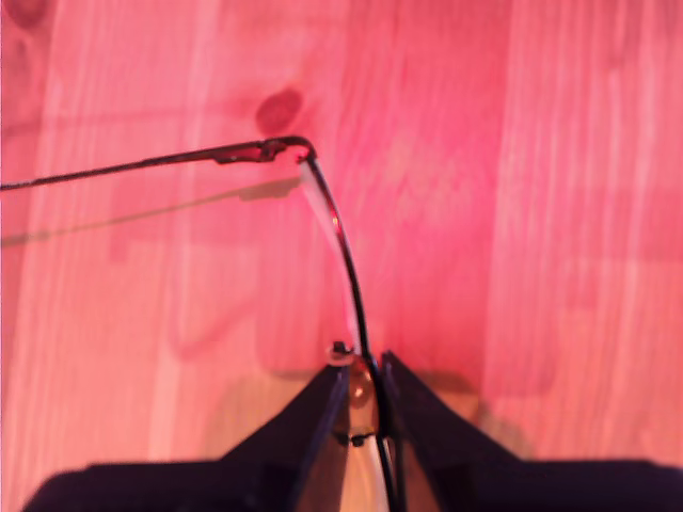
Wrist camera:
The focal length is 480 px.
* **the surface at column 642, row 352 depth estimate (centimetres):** 13.0
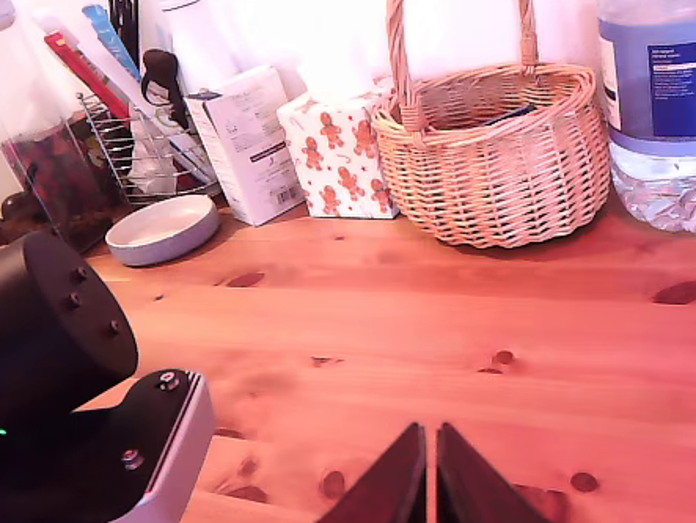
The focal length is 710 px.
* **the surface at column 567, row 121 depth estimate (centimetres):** 56.4
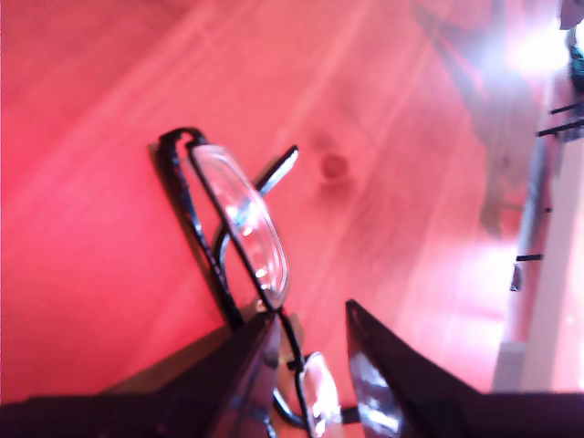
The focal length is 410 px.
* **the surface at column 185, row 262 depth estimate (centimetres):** 12.2
